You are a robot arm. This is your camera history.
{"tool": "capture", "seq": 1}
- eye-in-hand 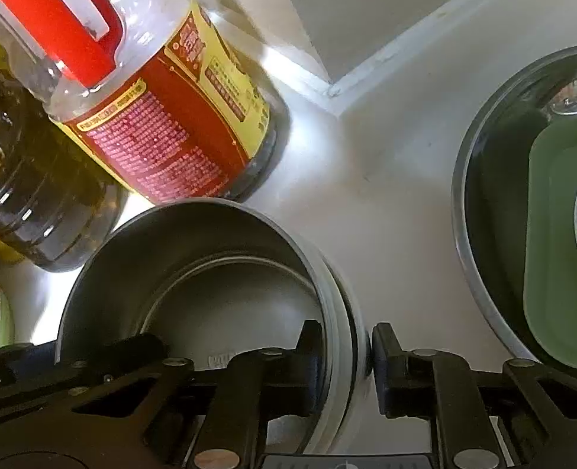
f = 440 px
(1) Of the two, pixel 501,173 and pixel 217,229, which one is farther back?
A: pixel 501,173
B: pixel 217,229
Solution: A
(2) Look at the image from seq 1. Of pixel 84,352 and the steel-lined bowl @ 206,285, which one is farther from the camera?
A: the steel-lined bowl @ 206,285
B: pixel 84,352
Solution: A
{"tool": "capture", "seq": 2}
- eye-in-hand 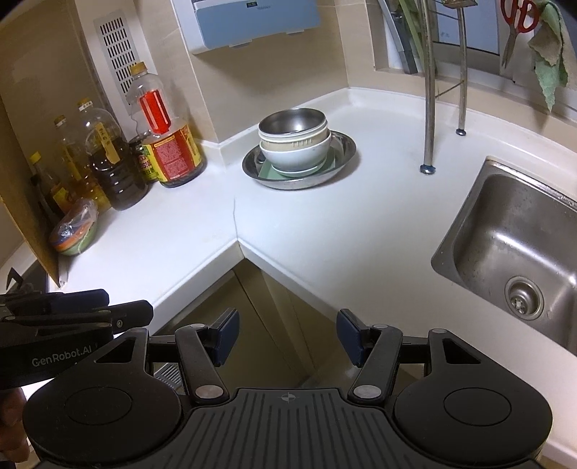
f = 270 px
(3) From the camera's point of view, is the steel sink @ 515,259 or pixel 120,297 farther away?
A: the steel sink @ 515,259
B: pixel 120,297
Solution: A
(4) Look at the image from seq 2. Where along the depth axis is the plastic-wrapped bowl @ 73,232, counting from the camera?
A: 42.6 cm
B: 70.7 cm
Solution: A
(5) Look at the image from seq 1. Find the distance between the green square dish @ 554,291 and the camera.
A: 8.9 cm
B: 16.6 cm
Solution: B
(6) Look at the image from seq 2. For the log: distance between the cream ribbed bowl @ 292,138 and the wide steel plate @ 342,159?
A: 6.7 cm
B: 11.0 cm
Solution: B
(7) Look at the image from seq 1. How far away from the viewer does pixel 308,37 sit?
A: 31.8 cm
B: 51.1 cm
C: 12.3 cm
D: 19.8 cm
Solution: D
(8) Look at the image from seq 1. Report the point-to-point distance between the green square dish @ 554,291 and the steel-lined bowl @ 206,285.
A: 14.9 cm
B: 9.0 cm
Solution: A
